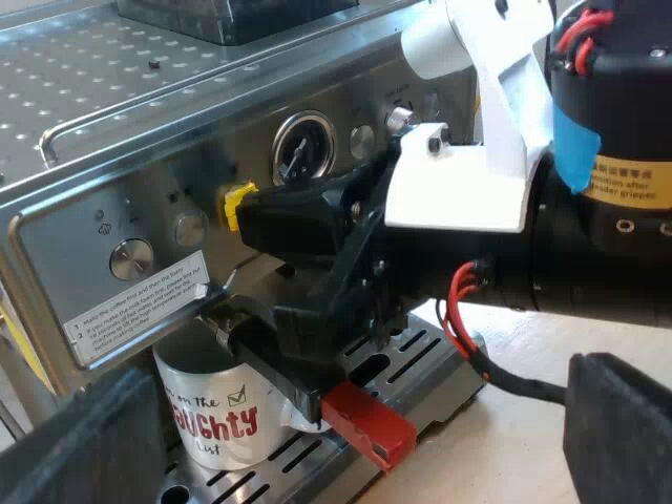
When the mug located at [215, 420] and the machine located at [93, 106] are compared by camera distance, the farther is the mug.
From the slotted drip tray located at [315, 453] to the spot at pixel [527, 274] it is 26.8 cm.
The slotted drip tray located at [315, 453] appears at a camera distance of 45.7 cm.
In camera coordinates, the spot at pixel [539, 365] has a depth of 58.4 cm.
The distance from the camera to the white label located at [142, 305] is 28.9 cm.
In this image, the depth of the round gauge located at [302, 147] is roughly 33.0 cm.
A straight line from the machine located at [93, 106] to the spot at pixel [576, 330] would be 48.8 cm long.
